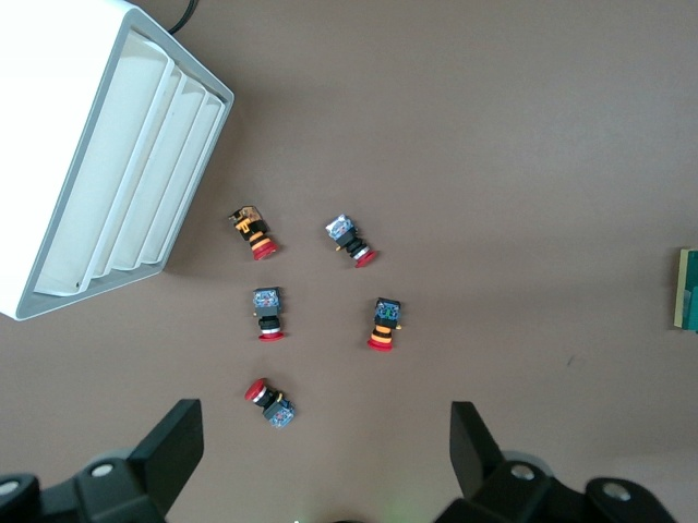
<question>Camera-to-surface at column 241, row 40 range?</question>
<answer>23.6 inches</answer>
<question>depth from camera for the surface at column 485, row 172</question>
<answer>24.5 inches</answer>
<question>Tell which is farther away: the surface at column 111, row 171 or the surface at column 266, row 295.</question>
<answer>The surface at column 266, row 295</answer>
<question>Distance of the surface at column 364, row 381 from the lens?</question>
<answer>26.4 inches</answer>
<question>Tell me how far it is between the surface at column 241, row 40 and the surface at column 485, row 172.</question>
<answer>15.8 inches</answer>
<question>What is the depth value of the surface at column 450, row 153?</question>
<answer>24.4 inches</answer>
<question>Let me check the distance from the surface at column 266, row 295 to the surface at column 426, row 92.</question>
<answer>14.8 inches</answer>
